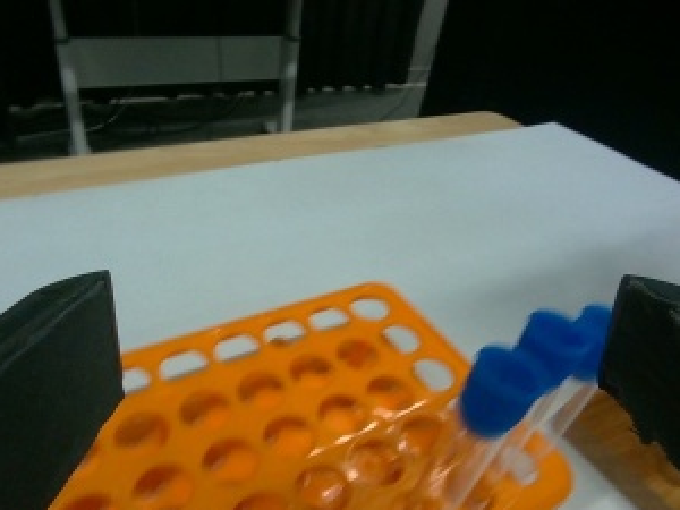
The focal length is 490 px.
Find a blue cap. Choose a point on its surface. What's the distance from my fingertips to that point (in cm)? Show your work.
Where the fingertips would meet: pixel (355, 305), depth ≈ 11.4 cm
Blue cap: pixel (504, 379), depth ≈ 10.9 cm
Forward = object depth − fingertip depth = 10.9 − 11.4 = -0.5 cm
Right of the fingertips ≈ 3.3 cm
Down from the fingertips ≈ 1.6 cm
Total distance = √(forward² + right² + down²) = √((-0.5)² + 3.3² + 1.6²) = 3.7 cm
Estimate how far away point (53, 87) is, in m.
1.910
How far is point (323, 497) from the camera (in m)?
0.160
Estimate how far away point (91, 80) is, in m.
1.550
